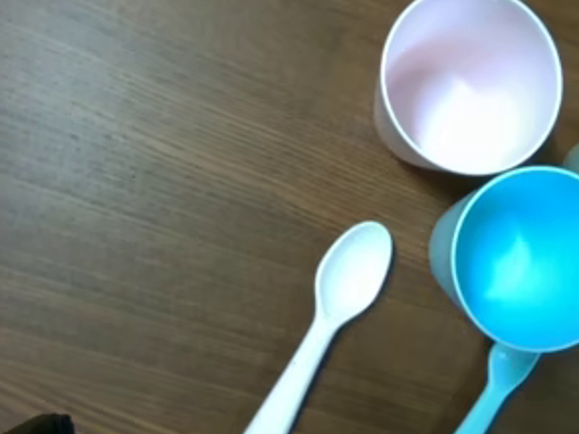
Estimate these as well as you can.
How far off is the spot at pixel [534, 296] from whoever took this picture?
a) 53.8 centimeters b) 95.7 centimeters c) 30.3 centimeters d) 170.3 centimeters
c) 30.3 centimeters
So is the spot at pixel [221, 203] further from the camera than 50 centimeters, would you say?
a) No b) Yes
a) No
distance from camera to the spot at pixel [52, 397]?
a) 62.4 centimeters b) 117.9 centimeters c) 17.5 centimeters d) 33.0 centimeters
d) 33.0 centimeters
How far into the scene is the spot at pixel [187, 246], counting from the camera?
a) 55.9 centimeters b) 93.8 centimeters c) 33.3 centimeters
c) 33.3 centimeters
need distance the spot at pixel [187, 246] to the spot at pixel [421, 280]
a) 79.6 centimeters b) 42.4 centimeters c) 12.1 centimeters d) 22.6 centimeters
c) 12.1 centimeters
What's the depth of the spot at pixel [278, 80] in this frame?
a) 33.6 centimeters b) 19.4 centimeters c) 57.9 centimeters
a) 33.6 centimeters
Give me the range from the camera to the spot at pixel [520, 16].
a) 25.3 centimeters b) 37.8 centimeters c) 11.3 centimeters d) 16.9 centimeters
a) 25.3 centimeters
